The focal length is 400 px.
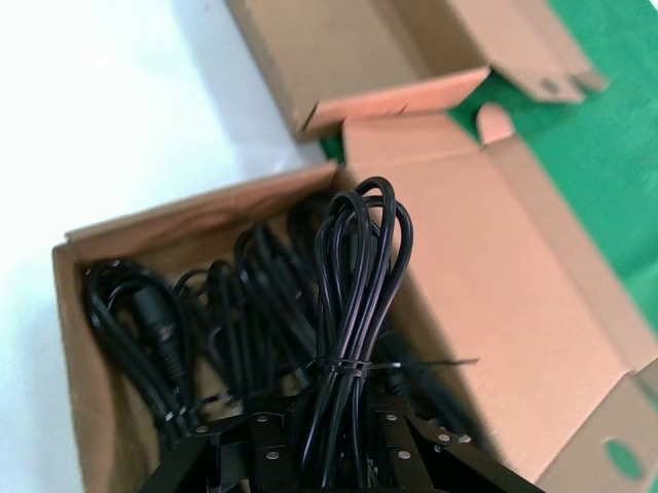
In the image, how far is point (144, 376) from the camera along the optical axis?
0.759ft

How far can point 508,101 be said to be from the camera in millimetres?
419

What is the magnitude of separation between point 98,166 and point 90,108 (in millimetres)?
55

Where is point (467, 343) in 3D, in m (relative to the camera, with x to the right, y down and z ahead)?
(0.089, 0.062, 0.262)

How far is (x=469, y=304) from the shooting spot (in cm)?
28.2

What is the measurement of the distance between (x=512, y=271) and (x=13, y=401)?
1.176 feet

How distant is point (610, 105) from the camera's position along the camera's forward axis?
0.458 m

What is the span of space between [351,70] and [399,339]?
259 mm

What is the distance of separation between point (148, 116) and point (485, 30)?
1.051ft

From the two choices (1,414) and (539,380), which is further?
(539,380)

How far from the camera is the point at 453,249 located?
30.5 cm

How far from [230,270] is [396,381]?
0.417 ft

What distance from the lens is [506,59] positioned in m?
0.376

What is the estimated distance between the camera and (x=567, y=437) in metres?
0.262

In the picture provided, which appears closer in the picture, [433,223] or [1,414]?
[1,414]

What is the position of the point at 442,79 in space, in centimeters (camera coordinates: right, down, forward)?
(9.3, -14.1, 33.5)

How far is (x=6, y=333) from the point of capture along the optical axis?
9.68 inches

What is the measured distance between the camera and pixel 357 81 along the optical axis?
1.248 ft

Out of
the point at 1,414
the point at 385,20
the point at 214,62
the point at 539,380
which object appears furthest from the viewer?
the point at 385,20

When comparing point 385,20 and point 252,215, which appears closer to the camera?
point 252,215

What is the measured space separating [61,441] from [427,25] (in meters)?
0.452

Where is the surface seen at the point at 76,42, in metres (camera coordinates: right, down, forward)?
(-0.214, -0.174, 0.335)

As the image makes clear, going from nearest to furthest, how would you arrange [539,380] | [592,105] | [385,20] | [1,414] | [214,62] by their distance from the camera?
[1,414] → [539,380] → [214,62] → [385,20] → [592,105]
